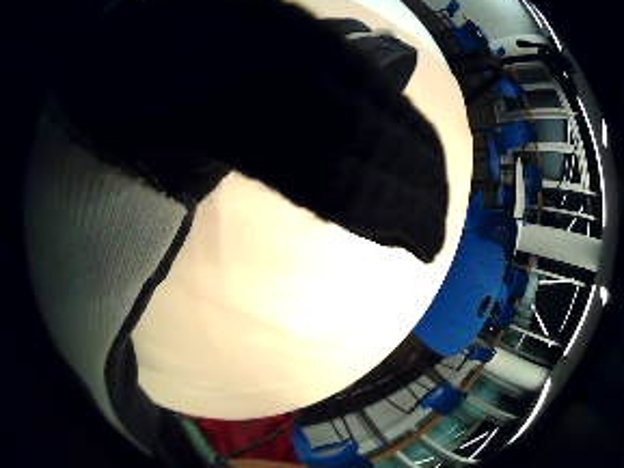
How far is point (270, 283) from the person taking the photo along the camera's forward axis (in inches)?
5.50

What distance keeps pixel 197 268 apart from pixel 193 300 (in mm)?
35

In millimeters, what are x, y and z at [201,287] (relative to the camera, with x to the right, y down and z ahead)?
(-95, 47, 120)

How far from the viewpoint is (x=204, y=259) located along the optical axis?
4.56 inches

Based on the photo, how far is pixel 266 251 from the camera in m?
0.131

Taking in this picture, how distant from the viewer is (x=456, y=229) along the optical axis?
244mm

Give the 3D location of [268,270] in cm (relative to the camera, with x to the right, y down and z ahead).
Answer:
(-3.7, 3.2, 13.6)

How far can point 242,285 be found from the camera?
0.432 feet

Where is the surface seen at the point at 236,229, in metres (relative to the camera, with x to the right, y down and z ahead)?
(-0.058, -0.003, 0.119)

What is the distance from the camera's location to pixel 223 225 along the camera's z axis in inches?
4.53

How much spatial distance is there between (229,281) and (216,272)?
1.3 cm

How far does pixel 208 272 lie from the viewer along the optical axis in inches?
4.70

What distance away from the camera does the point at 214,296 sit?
12.6cm

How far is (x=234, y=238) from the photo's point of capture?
12.0 cm
